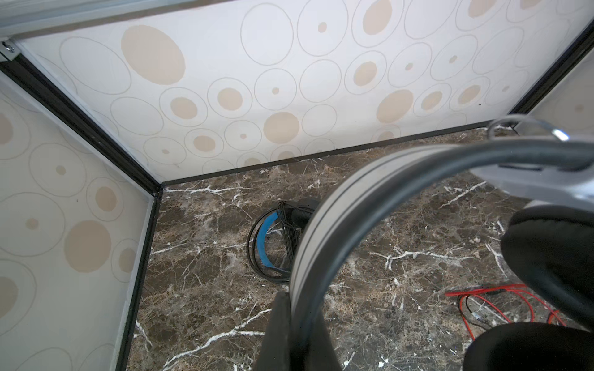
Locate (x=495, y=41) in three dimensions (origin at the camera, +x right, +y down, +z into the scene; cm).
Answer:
(47.6, -31.8, 49.3)

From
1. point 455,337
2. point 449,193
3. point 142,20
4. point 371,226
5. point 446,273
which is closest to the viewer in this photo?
point 371,226

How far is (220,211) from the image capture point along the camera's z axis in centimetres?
58.2

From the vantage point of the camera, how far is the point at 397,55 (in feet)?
1.593

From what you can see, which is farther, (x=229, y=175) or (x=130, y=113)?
(x=229, y=175)

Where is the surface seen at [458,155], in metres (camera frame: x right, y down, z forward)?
(0.048, -0.008, 0.061)

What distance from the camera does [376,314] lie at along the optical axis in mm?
429

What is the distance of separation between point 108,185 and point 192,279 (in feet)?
1.021

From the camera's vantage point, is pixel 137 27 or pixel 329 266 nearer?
pixel 329 266

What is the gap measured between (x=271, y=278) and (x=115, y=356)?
0.379 metres

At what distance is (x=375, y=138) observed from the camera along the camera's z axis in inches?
27.06

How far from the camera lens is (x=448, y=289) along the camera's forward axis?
44.1 centimetres

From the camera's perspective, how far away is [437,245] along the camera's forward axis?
48.8cm

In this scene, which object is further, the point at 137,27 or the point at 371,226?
the point at 137,27

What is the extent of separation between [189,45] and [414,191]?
0.487 m

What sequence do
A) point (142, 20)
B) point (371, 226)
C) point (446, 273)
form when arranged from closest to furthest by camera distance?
point (371, 226), point (142, 20), point (446, 273)

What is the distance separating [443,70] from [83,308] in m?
0.964

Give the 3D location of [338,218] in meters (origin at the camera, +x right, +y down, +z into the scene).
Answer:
(0.014, 0.010, 0.068)

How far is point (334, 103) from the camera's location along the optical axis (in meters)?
0.563

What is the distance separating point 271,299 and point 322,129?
44.6 centimetres

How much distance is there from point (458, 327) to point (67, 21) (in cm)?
83.6

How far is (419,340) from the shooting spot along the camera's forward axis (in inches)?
15.82

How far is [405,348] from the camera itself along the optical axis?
0.398 meters
